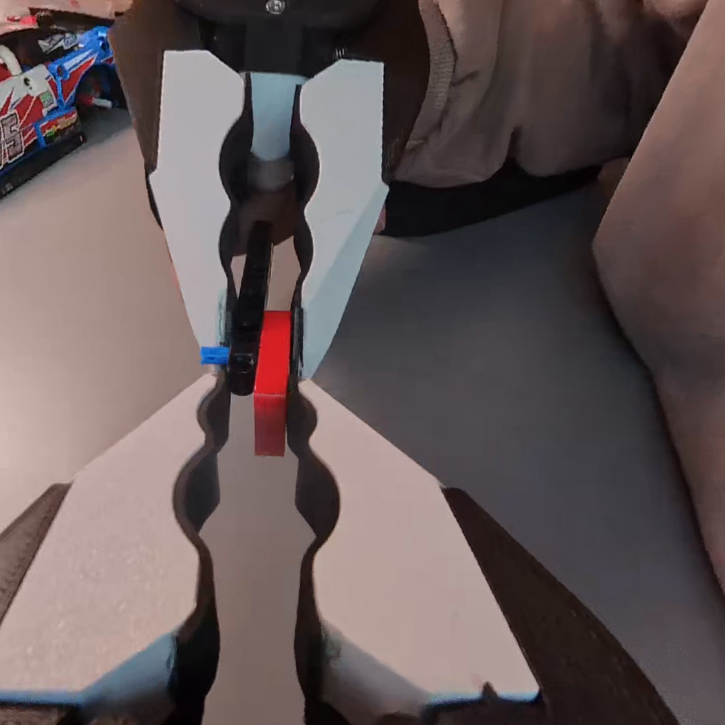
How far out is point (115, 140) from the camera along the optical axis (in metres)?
0.409

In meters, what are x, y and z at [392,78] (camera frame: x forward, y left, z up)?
(0.183, -0.006, 0.082)

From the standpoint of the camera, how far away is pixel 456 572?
0.080m

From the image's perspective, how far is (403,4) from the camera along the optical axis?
0.637ft

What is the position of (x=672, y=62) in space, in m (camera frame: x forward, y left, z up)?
(0.338, -0.148, 0.145)

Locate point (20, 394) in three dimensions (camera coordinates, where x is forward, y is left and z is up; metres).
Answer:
(0.232, 0.159, -0.016)

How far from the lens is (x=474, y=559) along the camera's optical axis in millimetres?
83

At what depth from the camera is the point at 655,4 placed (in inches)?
12.30

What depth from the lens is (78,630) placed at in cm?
6.1

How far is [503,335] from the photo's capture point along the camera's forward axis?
0.948ft

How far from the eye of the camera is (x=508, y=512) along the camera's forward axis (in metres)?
0.217

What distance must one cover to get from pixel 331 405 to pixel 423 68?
0.395ft

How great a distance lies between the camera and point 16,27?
363 millimetres
